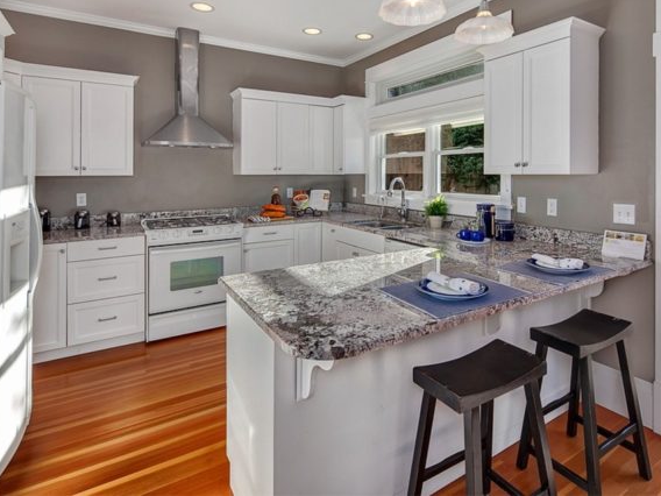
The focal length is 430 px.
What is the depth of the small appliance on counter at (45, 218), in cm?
350.3
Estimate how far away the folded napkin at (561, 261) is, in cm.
203.1
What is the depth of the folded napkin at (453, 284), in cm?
158.8
